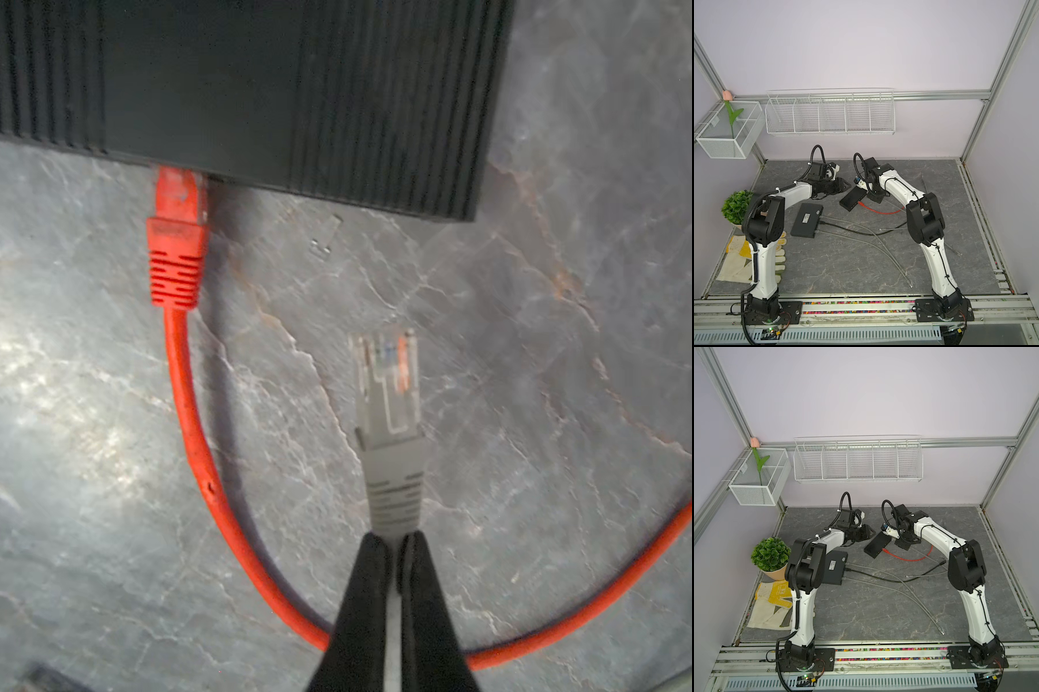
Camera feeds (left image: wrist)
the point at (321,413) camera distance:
6 in.
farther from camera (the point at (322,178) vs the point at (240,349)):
The point at (240,349).
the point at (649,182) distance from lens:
5 in.
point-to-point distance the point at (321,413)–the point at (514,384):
3 in.
